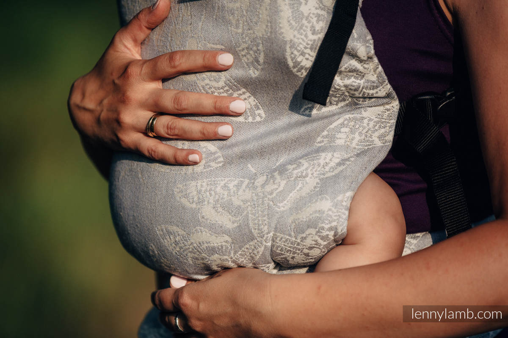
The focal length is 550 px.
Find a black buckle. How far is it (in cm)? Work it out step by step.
Location: (436, 106)
Edges: (409, 99), (454, 111)
Apparent size = √((454 - 409)² + (111 - 99)²) = 47 px
True size ≈ 4.4 cm
Distance from the camera = focal length × true size / apparent size = 550 × 4.4 / 47 = 51.5 cm
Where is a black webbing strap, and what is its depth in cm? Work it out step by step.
Location: (436, 154)
Edges: (417, 96), (459, 233)
Apparent size = √((459 - 417)² + (233 - 96)²) = 143 px
True size ≈ 13.7 cm
Distance from the camera = focal length × true size / apparent size = 550 × 13.7 / 143 = 52.7 cm
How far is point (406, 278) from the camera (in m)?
0.456
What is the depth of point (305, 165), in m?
0.502
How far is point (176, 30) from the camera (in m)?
0.537
